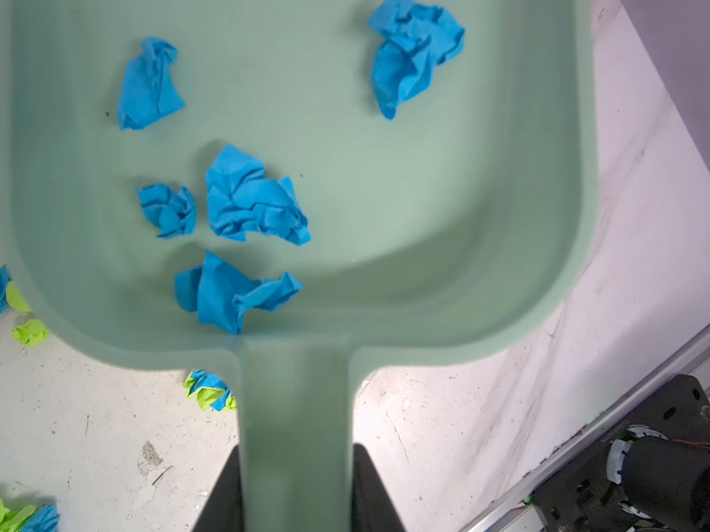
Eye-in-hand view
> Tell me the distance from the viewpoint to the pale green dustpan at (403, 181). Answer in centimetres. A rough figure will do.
11
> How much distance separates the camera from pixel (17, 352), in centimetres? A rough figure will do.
21
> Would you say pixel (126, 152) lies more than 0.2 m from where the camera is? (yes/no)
no
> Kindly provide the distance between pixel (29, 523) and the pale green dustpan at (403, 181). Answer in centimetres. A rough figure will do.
31
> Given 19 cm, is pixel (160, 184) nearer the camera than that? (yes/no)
yes
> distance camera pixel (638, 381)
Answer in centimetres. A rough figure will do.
37
